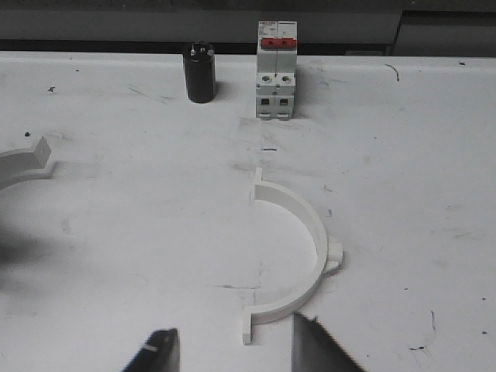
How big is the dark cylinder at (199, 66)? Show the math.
Actual size ≈ 5.6 cm
Endpoints: (199, 42), (199, 102)
Size in pixels = 102 - 42 = 60 px
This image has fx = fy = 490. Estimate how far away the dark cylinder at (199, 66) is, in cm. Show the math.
Depth = focal length * actual size / size in pixels = 490 * 5.6 / 60 = 45.7 cm
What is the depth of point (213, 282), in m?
0.385
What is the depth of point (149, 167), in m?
0.452
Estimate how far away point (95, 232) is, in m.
0.414
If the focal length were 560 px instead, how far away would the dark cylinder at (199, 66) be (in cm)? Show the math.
Depth = focal length * actual size / size in pixels = 560 * 5.6 / 60 = 52.3 cm
